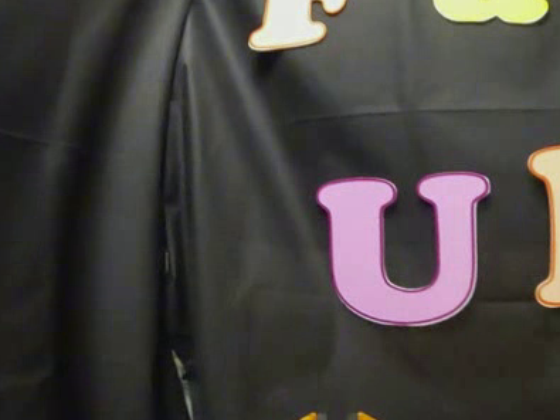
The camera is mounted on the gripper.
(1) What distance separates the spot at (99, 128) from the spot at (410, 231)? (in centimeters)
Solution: 55.5 centimeters
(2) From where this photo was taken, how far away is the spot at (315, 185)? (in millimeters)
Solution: 802 millimeters
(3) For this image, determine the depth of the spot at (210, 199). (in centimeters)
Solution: 81.2 centimeters
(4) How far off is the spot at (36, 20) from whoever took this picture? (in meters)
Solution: 0.543 meters
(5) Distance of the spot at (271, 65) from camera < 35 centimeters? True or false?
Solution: false
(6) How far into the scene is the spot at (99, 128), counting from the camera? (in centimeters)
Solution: 70.5 centimeters
